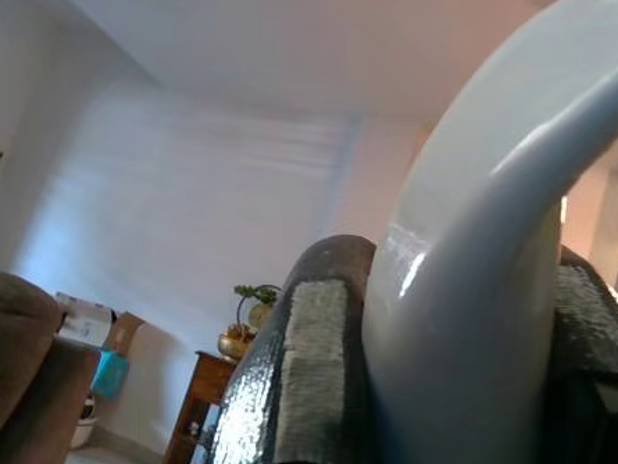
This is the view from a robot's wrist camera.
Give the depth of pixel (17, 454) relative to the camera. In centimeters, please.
90.6 centimeters.

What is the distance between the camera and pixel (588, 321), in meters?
0.063 meters.

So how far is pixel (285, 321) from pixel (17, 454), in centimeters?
101.3 centimeters.

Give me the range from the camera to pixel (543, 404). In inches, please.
2.4 inches.

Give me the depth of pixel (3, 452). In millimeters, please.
896 millimeters.

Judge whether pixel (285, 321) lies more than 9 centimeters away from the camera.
No.

